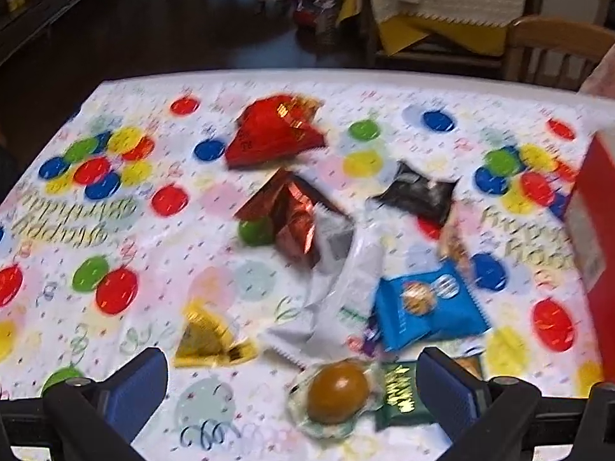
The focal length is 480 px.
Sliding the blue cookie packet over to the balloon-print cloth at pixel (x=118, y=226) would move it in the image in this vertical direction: up.
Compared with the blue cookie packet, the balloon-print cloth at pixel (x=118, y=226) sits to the left in the photo.
